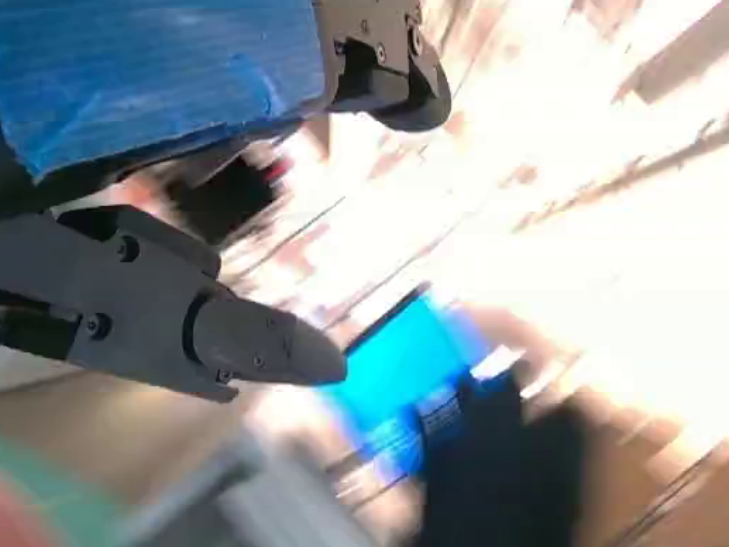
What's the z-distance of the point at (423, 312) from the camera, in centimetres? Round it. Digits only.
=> 117
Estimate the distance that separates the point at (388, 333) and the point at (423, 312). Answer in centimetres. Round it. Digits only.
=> 9
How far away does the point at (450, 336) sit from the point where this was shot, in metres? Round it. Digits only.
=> 1.17
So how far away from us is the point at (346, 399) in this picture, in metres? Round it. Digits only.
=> 1.13
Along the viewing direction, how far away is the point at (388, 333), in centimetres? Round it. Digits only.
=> 115
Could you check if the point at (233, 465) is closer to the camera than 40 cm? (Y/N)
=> N
